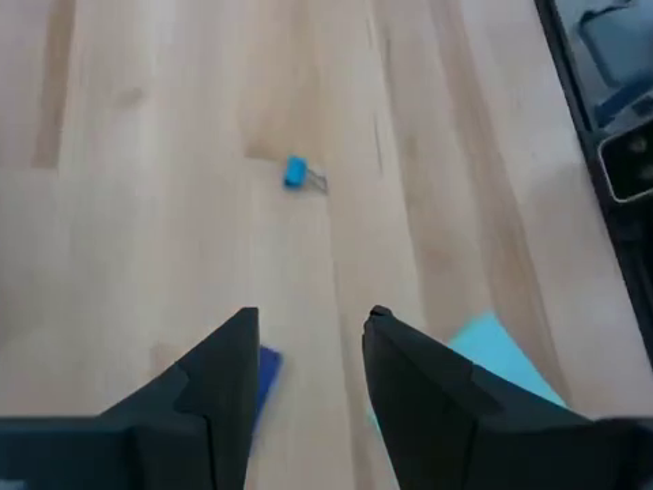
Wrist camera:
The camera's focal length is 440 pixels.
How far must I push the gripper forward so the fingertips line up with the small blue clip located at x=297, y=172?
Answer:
13.8 centimeters.
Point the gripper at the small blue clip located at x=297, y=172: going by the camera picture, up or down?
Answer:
Up.
